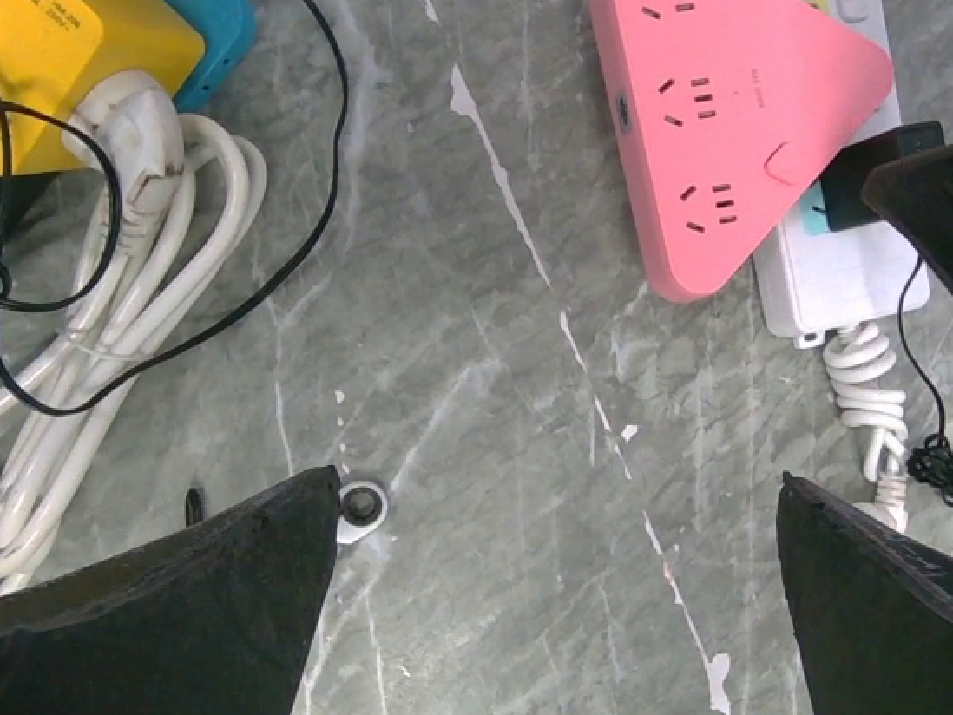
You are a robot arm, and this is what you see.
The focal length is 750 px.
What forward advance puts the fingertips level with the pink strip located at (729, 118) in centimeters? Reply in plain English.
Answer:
19.4 cm along the approach axis.
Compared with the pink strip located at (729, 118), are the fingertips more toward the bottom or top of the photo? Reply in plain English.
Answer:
The fingertips are closer to the bottom edge than the pink strip located at (729, 118).
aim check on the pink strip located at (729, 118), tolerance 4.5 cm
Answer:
nope
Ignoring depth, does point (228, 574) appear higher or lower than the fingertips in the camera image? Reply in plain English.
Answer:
In the camera image, point (228, 574) appears lower than the fingertips.
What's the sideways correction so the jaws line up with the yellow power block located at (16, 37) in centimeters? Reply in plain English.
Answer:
Maybe 15.8 cm left.
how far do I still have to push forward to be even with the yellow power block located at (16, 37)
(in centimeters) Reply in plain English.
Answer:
13.2 cm along the approach axis.
